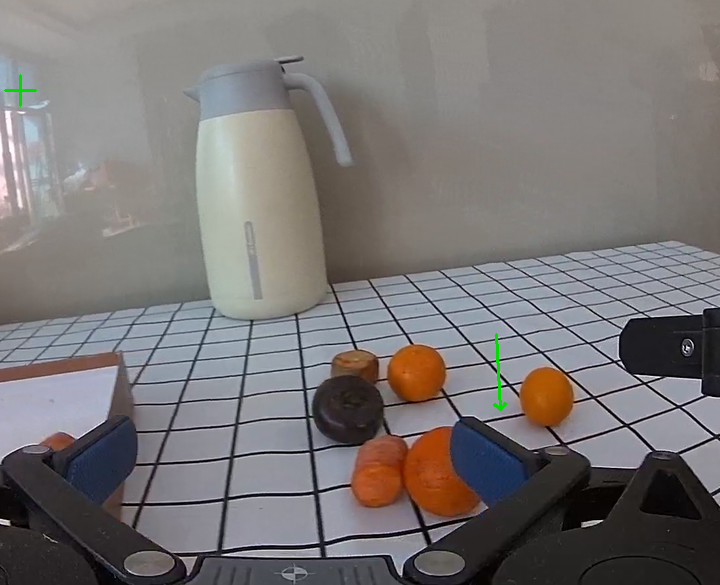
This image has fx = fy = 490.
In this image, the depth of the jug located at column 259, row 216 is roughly 48.4 centimeters.
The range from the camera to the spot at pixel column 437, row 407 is 31.6 centimeters.
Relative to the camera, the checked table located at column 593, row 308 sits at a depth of 46.0 centimeters.
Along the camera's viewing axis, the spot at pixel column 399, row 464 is 22.4 centimeters out.
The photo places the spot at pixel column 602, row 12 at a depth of 61.9 centimeters.
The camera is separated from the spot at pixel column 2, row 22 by 49.4 centimeters.
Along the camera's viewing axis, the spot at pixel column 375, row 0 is 57.7 centimeters out.
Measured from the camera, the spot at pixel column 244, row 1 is 55.3 centimeters away.
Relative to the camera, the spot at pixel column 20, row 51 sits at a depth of 51.2 centimeters.
